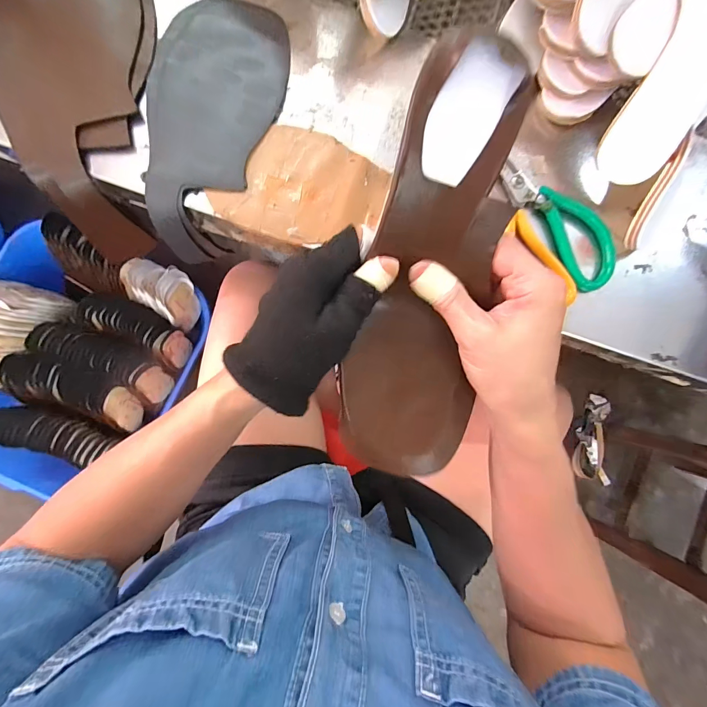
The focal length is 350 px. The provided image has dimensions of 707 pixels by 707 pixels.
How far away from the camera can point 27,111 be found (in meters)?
0.31

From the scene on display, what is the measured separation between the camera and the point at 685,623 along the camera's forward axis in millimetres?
1067

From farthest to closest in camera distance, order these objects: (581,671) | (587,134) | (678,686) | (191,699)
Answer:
(678,686)
(587,134)
(581,671)
(191,699)

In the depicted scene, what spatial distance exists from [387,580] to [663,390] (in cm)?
125.1

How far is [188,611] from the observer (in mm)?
166

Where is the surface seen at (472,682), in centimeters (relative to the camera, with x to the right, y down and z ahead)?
(5.8, 16.2, 17.2)

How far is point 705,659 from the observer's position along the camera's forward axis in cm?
104.4

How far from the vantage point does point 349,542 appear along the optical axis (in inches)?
9.80

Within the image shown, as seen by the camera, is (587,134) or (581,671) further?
(587,134)

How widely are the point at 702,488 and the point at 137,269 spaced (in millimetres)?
1636

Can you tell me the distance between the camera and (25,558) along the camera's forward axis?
207 mm

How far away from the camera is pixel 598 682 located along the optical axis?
21.6 centimetres

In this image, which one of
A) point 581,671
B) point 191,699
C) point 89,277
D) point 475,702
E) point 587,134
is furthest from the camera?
point 89,277

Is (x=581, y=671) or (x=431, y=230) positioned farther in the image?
(x=581, y=671)

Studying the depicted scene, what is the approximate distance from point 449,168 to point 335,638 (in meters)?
0.25

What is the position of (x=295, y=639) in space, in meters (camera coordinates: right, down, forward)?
(-0.030, 0.147, 0.179)

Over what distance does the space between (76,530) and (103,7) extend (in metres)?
0.44

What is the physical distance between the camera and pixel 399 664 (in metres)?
0.18

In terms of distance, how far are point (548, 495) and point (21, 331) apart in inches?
39.87

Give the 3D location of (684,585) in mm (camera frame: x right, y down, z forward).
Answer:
(723, 506, 763)

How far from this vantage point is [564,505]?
235 millimetres

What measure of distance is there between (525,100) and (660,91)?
0.703ft

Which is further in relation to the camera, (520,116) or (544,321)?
(544,321)
